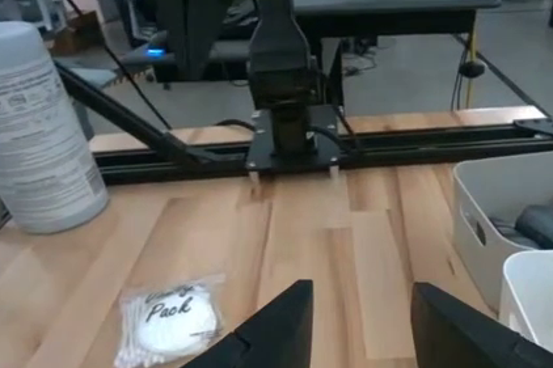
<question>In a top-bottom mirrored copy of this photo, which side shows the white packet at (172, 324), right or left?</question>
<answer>left</answer>
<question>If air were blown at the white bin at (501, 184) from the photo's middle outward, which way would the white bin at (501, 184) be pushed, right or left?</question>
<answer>right</answer>
